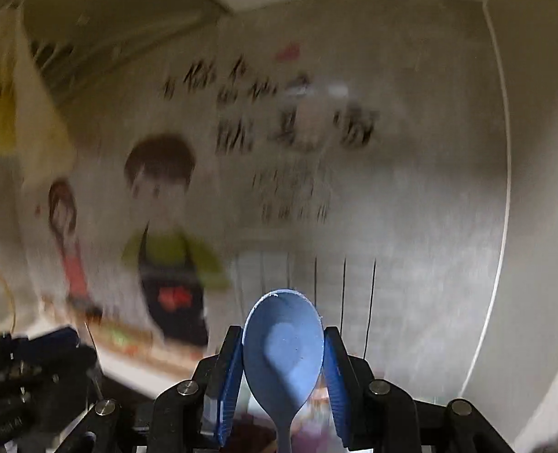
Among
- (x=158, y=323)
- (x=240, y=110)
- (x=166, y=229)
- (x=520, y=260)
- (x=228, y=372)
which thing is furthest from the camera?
(x=158, y=323)

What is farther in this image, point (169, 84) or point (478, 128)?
point (169, 84)

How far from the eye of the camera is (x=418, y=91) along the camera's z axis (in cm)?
29.0

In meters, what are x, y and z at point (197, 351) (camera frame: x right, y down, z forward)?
(-0.166, 0.249, 0.510)

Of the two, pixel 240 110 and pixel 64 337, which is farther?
pixel 240 110

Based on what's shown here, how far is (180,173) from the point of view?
427mm

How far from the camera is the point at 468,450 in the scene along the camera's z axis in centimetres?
3.8

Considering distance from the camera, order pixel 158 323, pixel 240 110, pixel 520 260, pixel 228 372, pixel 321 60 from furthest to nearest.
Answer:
pixel 158 323 → pixel 240 110 → pixel 321 60 → pixel 520 260 → pixel 228 372

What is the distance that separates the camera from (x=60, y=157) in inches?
21.54

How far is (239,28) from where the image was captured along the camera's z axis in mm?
343

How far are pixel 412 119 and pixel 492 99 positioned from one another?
122mm

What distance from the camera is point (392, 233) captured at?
341 millimetres

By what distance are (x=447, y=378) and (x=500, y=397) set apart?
0.142 m

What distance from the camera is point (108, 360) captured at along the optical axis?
1.937 ft

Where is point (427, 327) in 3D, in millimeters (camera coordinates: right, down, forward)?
(216, 140, 347)

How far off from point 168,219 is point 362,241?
31.4 cm

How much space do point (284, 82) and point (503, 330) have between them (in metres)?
0.432

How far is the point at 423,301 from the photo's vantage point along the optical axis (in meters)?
0.343

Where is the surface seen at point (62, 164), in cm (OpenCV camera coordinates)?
(-54.6, -17.7, 54.7)

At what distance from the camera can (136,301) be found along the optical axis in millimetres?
541

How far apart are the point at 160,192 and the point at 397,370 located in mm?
491

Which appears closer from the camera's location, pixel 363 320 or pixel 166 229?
pixel 363 320

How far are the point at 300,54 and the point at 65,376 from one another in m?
0.417
